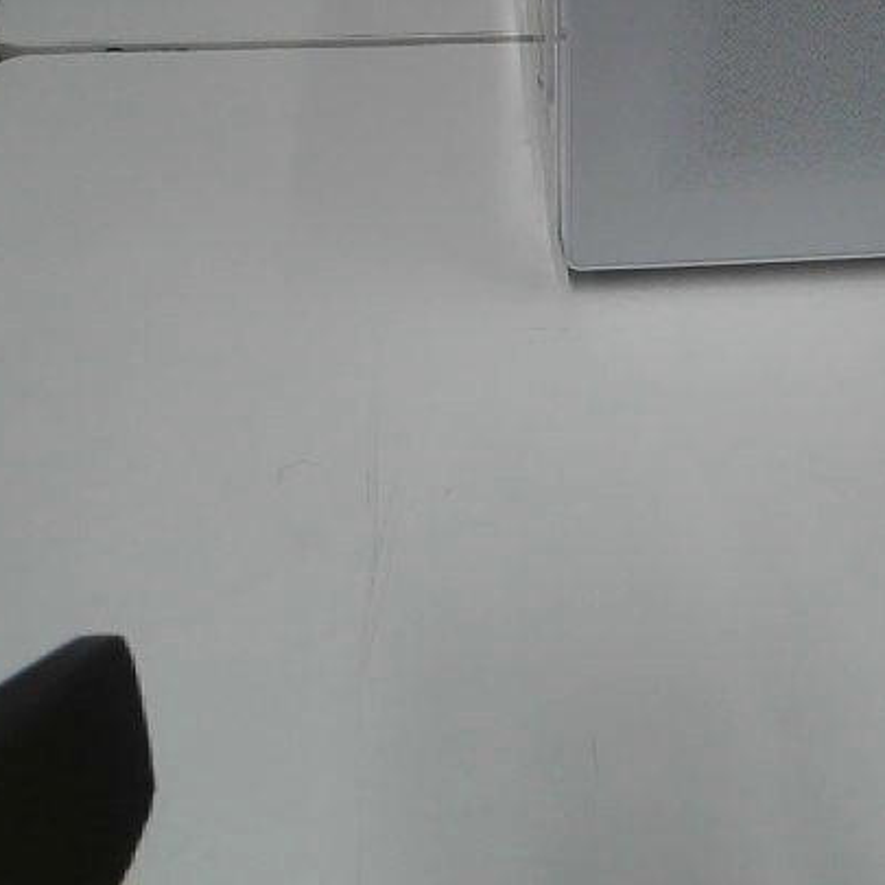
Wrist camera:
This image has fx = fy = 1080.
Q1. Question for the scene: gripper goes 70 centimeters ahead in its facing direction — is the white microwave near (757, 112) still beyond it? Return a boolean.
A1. false

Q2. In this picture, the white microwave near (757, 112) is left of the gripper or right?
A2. right

